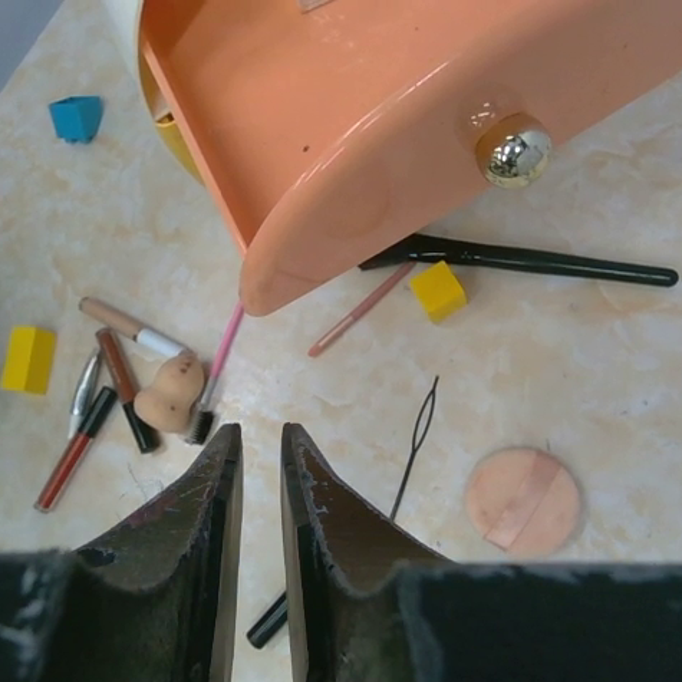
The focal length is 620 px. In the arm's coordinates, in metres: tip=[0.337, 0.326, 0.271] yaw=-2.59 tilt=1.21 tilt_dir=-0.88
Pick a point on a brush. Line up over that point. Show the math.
Brush: at (200, 415)
Spot straight below the gripper: (414, 506)
Offset right in the image ≈ -0.142 m
Offset up in the image ≈ 0.065 m
Image right, in the arm's axes = (cos(yaw), sin(yaw)) = (cos(-2.59), sin(-2.59)) = (-0.852, -0.524)
Image up, in the arm's axes = (-sin(yaw), cos(yaw)) = (0.524, -0.852)
Move = offset right * image right + offset up * image up = -0.142 * (-0.852, -0.524) + 0.065 * (0.524, -0.852) = (0.155, 0.019) m
Goal = tip + move = (0.337, 0.326) + (0.155, 0.019) = (0.492, 0.345) m
Length of the move = sqrt(0.155^2 + 0.019^2) = 0.156 m
Lined up before moving (within 0.02 m)? 0.156 >= 0.02, so no
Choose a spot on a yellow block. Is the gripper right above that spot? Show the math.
Yellow block: at (30, 343)
Spot straight below the gripper: (414, 506)
Offset right in the image ≈ -0.281 m
Offset up in the image ≈ 0.127 m
Image right, in the arm's axes = (cos(yaw), sin(yaw)) = (cos(-2.59), sin(-2.59)) = (-0.852, -0.524)
Image up, in the arm's axes = (-sin(yaw), cos(yaw)) = (0.524, -0.852)
Move = offset right * image right + offset up * image up = -0.281 * (-0.852, -0.524) + 0.127 * (0.524, -0.852) = (0.306, 0.039) m
Goal = tip + move = (0.337, 0.326) + (0.306, 0.039) = (0.643, 0.365) m
Length of the move = sqrt(0.306^2 + 0.039^2) = 0.308 m
Lined up (within 0.02 m)? 0.308 >= 0.02, so no
